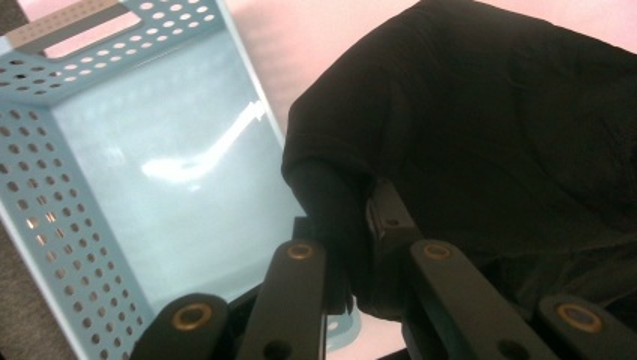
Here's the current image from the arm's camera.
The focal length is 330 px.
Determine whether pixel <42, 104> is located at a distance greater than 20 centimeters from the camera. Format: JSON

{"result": true}

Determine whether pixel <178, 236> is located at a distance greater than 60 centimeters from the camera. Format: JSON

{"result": false}

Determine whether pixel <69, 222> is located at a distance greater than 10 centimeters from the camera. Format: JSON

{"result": true}

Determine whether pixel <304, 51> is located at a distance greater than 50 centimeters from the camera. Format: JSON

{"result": false}

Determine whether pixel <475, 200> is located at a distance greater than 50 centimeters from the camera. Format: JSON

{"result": false}

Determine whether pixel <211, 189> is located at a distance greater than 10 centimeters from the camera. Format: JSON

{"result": true}

